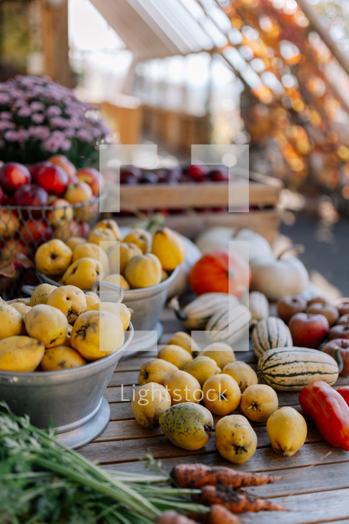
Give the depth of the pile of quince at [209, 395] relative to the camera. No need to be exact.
118 cm
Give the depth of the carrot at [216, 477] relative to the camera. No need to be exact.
100 cm
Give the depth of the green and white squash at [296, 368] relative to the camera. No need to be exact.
126 cm
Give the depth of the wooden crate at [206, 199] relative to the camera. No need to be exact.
211 cm
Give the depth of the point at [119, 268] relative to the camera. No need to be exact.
137 cm
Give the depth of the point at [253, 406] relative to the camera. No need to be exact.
117 cm
